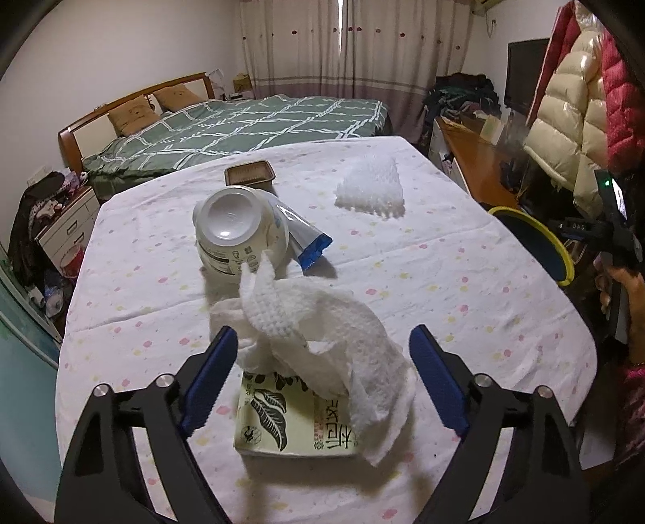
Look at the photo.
<question>Say which is nearer to the lens: point (327, 344) or point (424, 83).
[a] point (327, 344)
[b] point (424, 83)</question>
<answer>a</answer>
<question>Need the closer of point (498, 166) and point (316, 302) to the camera.
[a] point (316, 302)
[b] point (498, 166)</question>
<answer>a</answer>
<question>Tell me which of point (171, 343) and point (242, 71) is more distant from the lens.
[a] point (171, 343)
[b] point (242, 71)</question>
<answer>b</answer>
